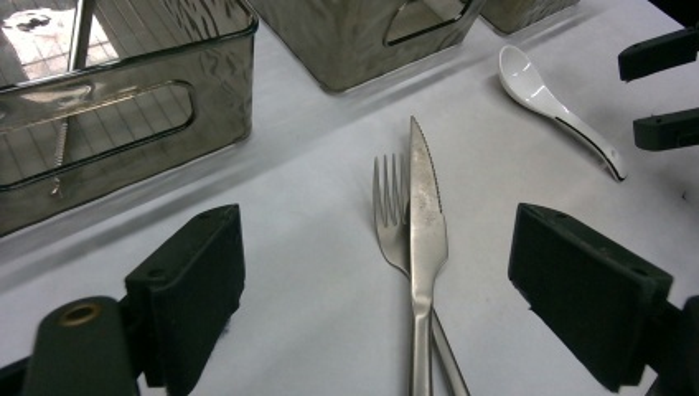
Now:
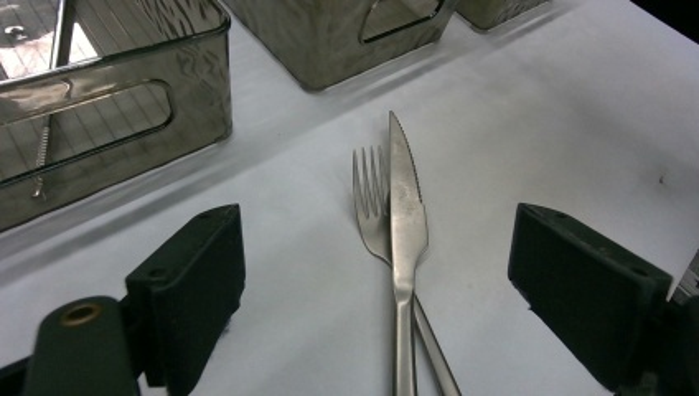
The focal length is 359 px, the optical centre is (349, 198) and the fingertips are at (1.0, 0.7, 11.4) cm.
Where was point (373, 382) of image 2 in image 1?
out of view
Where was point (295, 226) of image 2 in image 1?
[313, 232]
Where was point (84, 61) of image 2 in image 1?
[107, 63]
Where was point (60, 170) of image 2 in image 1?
[78, 170]
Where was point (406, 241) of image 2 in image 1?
[425, 253]
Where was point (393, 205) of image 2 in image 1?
[412, 215]
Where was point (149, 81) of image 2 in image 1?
[172, 83]
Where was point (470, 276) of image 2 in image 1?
[488, 290]
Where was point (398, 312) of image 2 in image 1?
[415, 326]
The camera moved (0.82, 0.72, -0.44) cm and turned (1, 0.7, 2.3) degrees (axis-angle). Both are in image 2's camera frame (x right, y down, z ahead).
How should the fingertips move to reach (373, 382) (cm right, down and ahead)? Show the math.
In image 1: out of view, so can't triangulate
Depth by eye ≈ 16.7 cm
Right of the camera = (x - centre x) · depth / focal length = (373 - 349) · 16.7 / 359 = 1.1 cm
Down from the camera = (y - centre y) · depth / focal length = (382 - 198) · 16.7 / 359 = 8.6 cm
Offset = (right, down, depth) - fingertips = (1.1, 8.6, 16.7) - (1.0, 0.7, 11.4) = (0.1, 7.9, 5.3) cm
Would closing now pinch that exact spot? no
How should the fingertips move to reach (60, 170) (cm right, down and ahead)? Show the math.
In image 1: (78, 170)
Lens distortion: small
With the camera's turn undone = (78, 170) rotated by (-1, -0.7, -2.3) degrees = (71, 187)
Parallax in y = 187 - 170 = 17 px
Pixels from centre = 187 - 198 = -11 px
Depth = (focal length · move down - pixels from centre · move ahead) / parallax = (359 · 0.72 - (-11) · (-0.44)) / 17 = (258.48 - 4.84) / 17 = 253.64 / 17 = 14.9 cm
Right of the camera ≈ -12.2 cm
Down from the camera ≈ -1.2 cm
Offset = (right, down, depth) - fingertips = (-12.2, -1.2, 14.9) - (1.0, 0.7, 11.4) = (-13.2, -1.9, 3.5) cm
Would closing now pinch that exact spot? no
